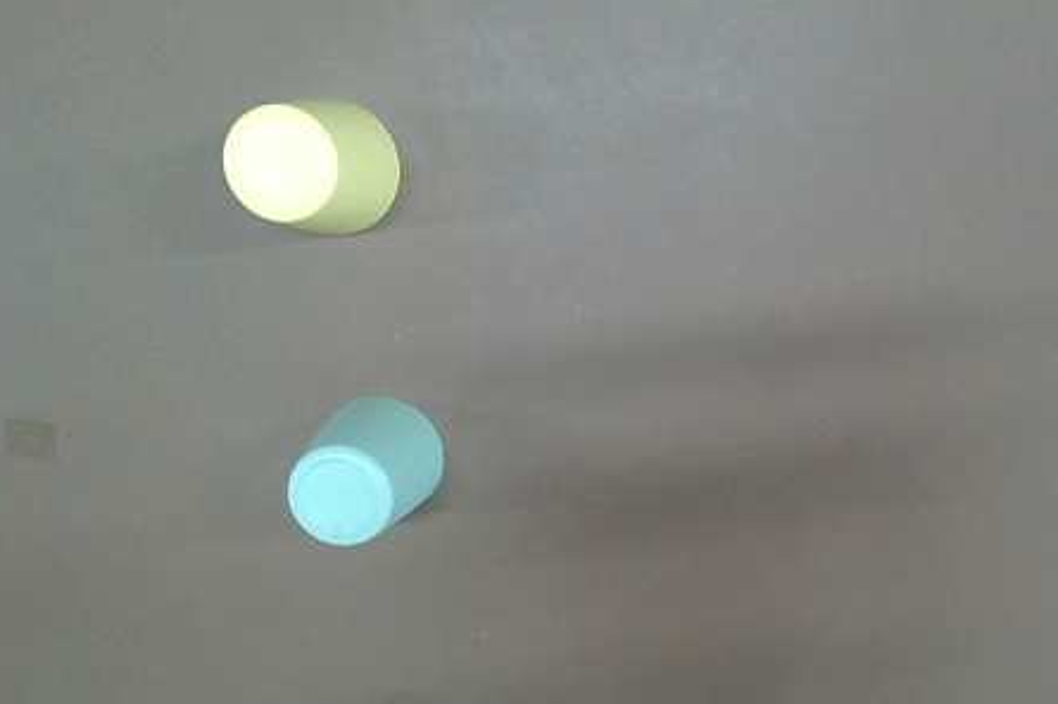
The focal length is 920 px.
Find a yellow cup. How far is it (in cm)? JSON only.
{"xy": [315, 162], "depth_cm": 44.9}
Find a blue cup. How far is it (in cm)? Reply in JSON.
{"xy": [372, 464], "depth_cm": 48.6}
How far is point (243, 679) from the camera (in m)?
0.599
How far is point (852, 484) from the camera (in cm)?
57.5
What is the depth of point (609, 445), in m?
0.568
